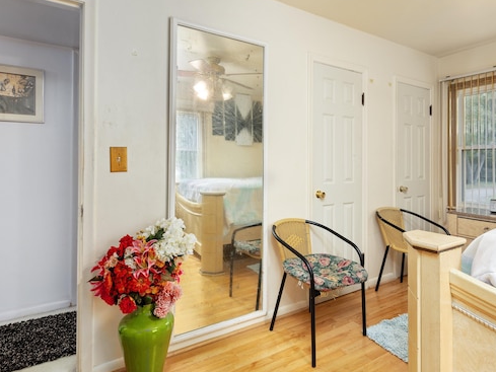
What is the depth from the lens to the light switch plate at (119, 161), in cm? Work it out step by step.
Edge pixels: (118, 146), (118, 172)
Actual size across the view: about 15.8 cm
Apparent size = 172 - 146 = 26 px
Focal length: about 310 px
Depth = focal length * actual size / apparent size = 310 * 15.8 / 26 = 188.4 cm
